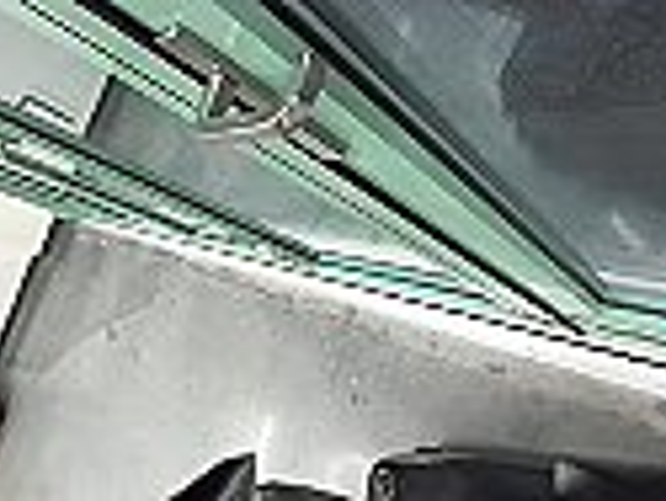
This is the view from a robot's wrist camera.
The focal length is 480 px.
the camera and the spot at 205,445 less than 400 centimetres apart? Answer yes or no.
yes
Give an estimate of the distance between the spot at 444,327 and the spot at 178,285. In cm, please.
149.0 centimetres
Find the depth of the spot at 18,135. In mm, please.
1074 millimetres
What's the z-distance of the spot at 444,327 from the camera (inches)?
52.4 inches
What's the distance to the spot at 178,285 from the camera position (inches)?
93.4 inches
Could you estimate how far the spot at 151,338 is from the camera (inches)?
93.4 inches
